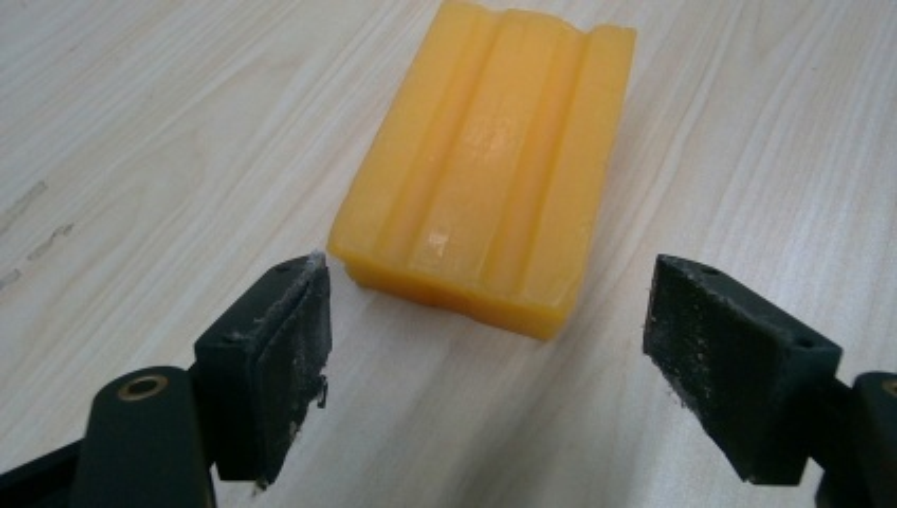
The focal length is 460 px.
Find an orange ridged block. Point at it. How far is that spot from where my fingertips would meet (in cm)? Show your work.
Where the fingertips would meet: at (487, 284), depth: about 11.4 cm
Orange ridged block: at (462, 231), depth: about 12.8 cm
Ahead = object depth - fingertip depth = 12.8 - 11.4 = 1.4 cm
Right of the fingertips: about -0.6 cm
Down from the fingertips: about -1.4 cm
Distance = sqrt(ahead^2 + right^2 + down^2) = sqrt(1.4^2 + (-0.6)^2 + (-1.4)^2) = 2.1 cm
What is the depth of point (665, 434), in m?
0.131
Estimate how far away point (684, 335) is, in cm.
8.6
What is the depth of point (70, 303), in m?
0.163
